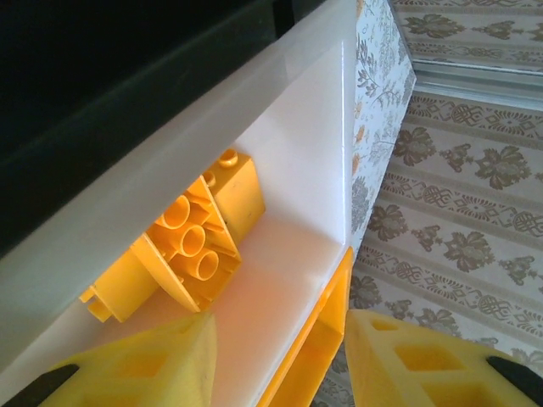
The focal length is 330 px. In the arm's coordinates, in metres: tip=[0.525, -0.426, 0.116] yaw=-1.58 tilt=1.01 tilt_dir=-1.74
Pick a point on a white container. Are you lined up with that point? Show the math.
White container: at (288, 195)
Going straight down, the gripper lands at: (157, 260)
Error right in the picture ≈ 0.066 m
Error up in the picture ≈ -0.004 m
Picture right, in the arm's axes = (cos(yaw), sin(yaw)) = (cos(-1.58), sin(-1.58)) = (-0.009, -1.000)
Picture up, in the arm's axes = (-sin(yaw), cos(yaw)) = (1.000, -0.009)
Move = error right × picture right + error up × picture up = 0.066 × (-0.009, -1.000) + (-0.004) × (1.000, -0.009) = (-0.005, -0.066) m
New position = tip + move = (0.525, -0.426) + (-0.005, -0.066) = (0.520, -0.492) m
Length of the move = √((-0.005)² + (-0.066)²) = 0.066 m
Lined up (within 0.02 m)? 0.066 ≥ 0.02, so no
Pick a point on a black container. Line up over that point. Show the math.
Black container: at (127, 76)
Going straight down, the gripper lands at: (157, 260)
Error right in the picture ≈ -0.021 m
Error up in the picture ≈ 0.070 m
Picture right, in the arm's axes = (cos(yaw), sin(yaw)) = (cos(-1.58), sin(-1.58)) = (-0.009, -1.000)
Picture up, in the arm's axes = (-sin(yaw), cos(yaw)) = (1.000, -0.009)
Move = error right × picture right + error up × picture up = -0.021 × (-0.009, -1.000) + 0.070 × (1.000, -0.009) = (0.070, 0.020) m
New position = tip + move = (0.525, -0.426) + (0.070, 0.020) = (0.595, -0.406) m
Length of the move = √(0.070² + 0.020²) = 0.073 m
Lined up before moving (within 0.02 m)? 0.073 ≥ 0.02, so no
